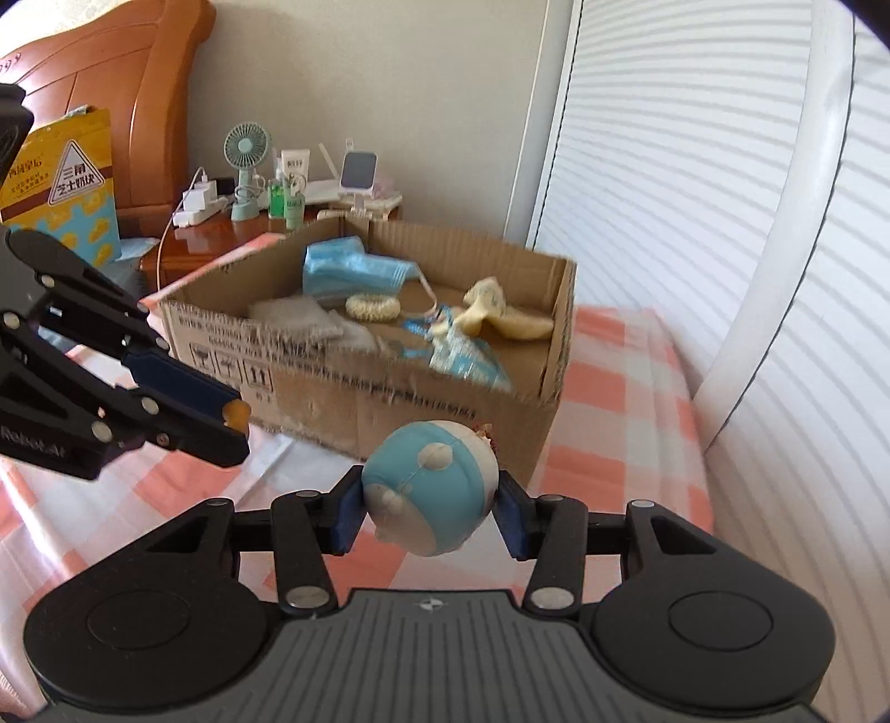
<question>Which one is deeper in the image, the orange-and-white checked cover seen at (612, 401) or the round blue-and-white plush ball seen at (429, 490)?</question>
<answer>orange-and-white checked cover</answer>
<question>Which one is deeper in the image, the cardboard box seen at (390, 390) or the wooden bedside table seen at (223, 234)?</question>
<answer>wooden bedside table</answer>
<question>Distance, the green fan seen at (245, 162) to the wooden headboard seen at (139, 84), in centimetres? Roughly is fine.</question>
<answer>36</answer>
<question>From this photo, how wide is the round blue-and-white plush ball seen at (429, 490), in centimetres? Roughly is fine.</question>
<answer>4</answer>
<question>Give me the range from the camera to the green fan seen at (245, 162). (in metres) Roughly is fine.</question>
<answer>0.71</answer>
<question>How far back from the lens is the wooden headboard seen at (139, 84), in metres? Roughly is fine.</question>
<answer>0.56</answer>
